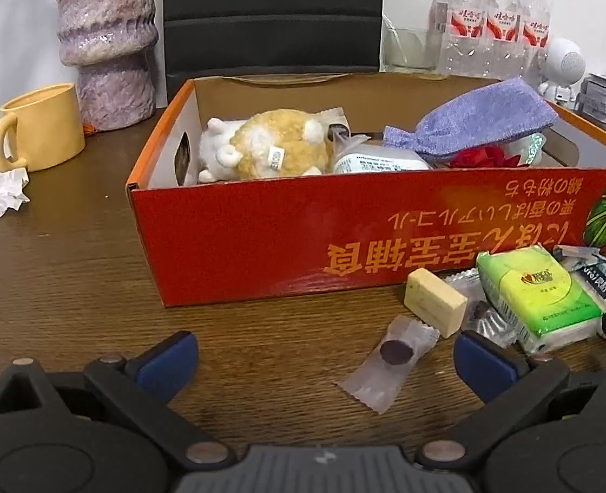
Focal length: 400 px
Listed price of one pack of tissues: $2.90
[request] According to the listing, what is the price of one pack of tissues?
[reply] $2.90
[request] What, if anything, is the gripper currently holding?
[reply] Nothing; the gripper is empty.
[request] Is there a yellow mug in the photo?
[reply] Yes, there is.
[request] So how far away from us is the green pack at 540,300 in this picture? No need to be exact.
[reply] That's 7 inches.
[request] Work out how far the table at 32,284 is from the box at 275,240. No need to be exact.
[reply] My estimate is 7 inches.
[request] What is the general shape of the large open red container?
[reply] The container is rectangular.
